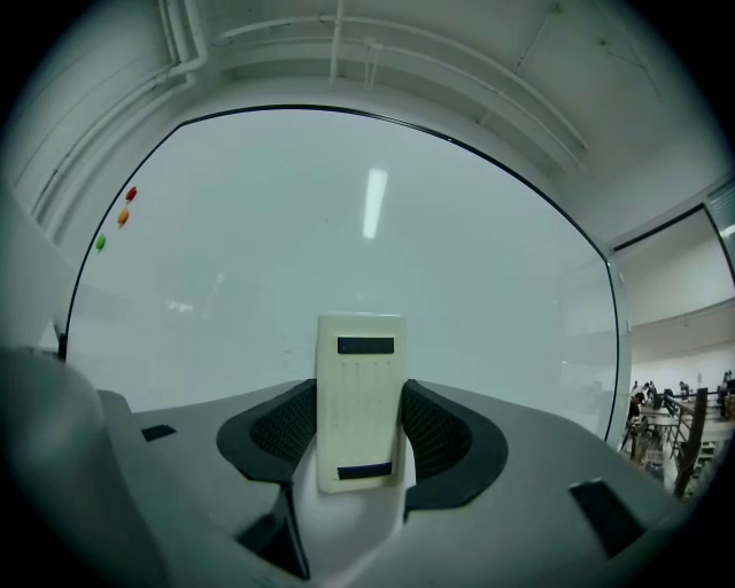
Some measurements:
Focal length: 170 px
(1) Please tell me the depth of the cream eraser seen at (x=361, y=402) as seen from the camera. No need to be exact. Reply in plain English.
Solution: That's 9 cm.
(2) Please tell me the depth of the surface at (x=229, y=226) as seen from the camera. No need to be exact. Reply in plain English.
Solution: That's 13 cm.
(3) Please tell me the depth of the surface at (x=218, y=299) as seen from the camera. No need to be exact. Reply in plain English.
Solution: That's 12 cm.
(4) Please tell me the depth of the surface at (x=353, y=339) as seen from the camera. No need to be exact. Reply in plain English.
Solution: That's 9 cm.
(5) Please tell me the depth of the surface at (x=230, y=295) as seen from the camera. No need to be exact. Reply in plain English.
Solution: That's 12 cm.
(6) Please tell me the depth of the surface at (x=496, y=278) as seen from the camera. No need to be exact. Reply in plain English.
Solution: That's 15 cm.
(7) How far away does the surface at (x=351, y=310) sit from the point where this was shot? No need to be exact. Reply in plain English.
Solution: It's 13 cm away.
(8) Compute the depth of the surface at (x=377, y=151) in camera coordinates. No need to be exact. Reply in plain English.
Solution: Approximately 18 cm.
